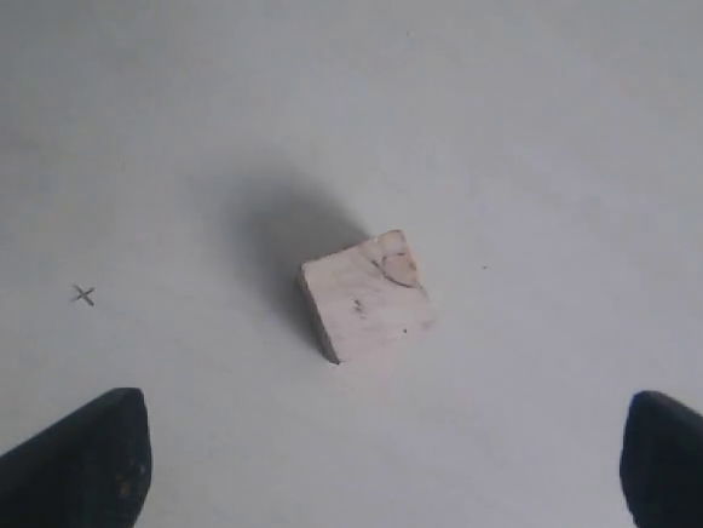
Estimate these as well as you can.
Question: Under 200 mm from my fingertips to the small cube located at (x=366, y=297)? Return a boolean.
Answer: true

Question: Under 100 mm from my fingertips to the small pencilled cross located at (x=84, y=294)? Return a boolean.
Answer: false

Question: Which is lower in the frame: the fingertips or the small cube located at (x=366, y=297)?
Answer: the fingertips

